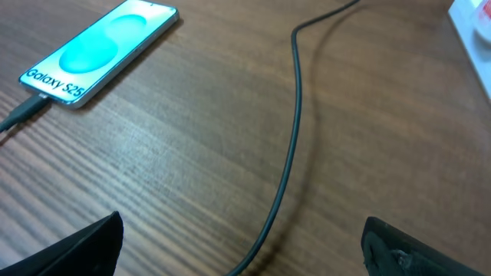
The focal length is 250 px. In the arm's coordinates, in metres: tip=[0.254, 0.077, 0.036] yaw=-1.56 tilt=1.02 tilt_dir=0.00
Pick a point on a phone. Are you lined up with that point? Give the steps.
Phone: at (70, 75)
Going straight down, the gripper lands at: (241, 251)
Error right in the image ≈ -0.141 m
Error up in the image ≈ 0.131 m
Image right, in the arm's axes = (cos(yaw), sin(yaw)) = (cos(-1.56), sin(-1.56)) = (0.011, -1.000)
Image up, in the arm's axes = (-sin(yaw), cos(yaw)) = (1.000, 0.011)
Move = error right × image right + error up × image up = -0.141 × (0.011, -1.000) + 0.131 × (1.000, 0.011) = (0.129, 0.142) m
Goal = tip + move = (0.254, 0.077) + (0.129, 0.142) = (0.383, 0.219) m
Length of the move = √(0.129² + 0.142²) = 0.192 m
Lined up (within 0.02 m)? 0.192 ≥ 0.02, so no
